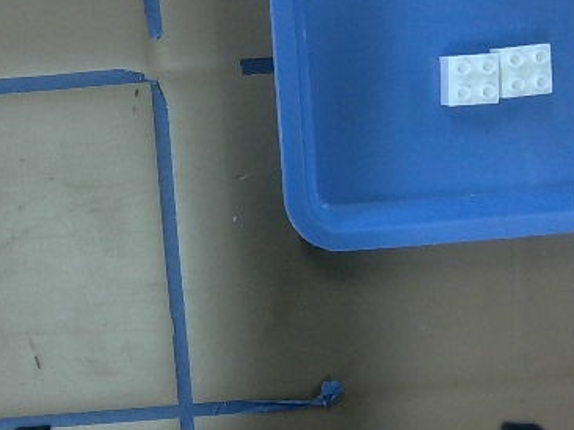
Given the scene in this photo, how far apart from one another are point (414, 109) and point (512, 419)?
237mm

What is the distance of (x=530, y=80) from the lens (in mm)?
479

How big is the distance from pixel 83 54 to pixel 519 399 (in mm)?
391

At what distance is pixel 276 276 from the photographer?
512 mm

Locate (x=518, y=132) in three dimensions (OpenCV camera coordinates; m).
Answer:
(0.156, -0.056, 0.505)

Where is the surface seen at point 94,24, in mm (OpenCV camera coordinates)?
(-127, -126, 466)

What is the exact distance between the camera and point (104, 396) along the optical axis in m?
0.52

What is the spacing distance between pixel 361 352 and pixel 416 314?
0.05 meters

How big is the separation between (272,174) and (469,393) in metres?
0.21

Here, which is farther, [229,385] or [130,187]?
[229,385]

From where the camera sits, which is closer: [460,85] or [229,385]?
[460,85]

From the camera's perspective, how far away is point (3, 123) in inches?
18.65

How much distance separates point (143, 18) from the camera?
468 millimetres

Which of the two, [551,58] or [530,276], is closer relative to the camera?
[551,58]

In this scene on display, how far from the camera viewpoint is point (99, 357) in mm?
513

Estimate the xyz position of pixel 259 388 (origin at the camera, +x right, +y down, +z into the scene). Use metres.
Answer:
(-0.020, 0.124, 0.528)

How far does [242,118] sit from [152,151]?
0.07 metres

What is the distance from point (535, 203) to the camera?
0.50 m

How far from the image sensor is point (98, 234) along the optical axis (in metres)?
0.49

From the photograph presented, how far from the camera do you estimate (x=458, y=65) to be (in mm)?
472

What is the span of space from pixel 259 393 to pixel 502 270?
0.628 ft
